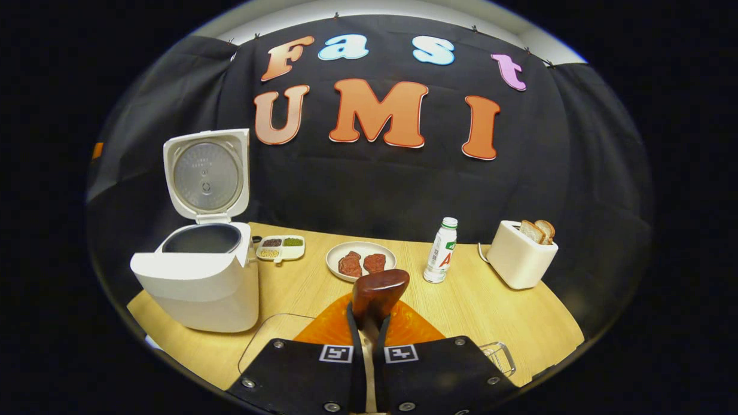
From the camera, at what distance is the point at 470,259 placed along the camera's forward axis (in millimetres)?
559

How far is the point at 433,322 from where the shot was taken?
307 mm

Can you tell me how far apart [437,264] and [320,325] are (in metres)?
0.400

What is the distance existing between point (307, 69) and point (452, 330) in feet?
3.666

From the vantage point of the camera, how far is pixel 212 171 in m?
0.360

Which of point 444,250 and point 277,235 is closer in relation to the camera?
point 444,250

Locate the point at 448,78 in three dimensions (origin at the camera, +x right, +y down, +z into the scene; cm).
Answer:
(33.0, -60.7, 56.6)

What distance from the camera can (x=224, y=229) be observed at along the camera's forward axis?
1.152ft

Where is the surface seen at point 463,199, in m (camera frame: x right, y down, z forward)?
(0.387, -0.038, 0.715)

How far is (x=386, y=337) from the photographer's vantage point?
78 millimetres

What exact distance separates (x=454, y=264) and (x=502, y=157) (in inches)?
21.25

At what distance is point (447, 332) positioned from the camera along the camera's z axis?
0.887 ft

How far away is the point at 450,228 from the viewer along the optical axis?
0.414 metres

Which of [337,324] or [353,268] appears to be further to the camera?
[353,268]

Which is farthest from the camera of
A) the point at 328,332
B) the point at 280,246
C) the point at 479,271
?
the point at 280,246

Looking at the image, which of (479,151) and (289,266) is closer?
(289,266)

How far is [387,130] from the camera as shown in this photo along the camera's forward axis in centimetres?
66.9

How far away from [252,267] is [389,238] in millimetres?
592

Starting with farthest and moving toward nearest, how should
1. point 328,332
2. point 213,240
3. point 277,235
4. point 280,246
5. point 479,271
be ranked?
point 277,235
point 280,246
point 479,271
point 213,240
point 328,332

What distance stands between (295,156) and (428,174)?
55.6 cm

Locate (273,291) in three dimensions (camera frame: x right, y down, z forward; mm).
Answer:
(-231, 229, 377)

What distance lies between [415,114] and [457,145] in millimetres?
209

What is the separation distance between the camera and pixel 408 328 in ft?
0.284
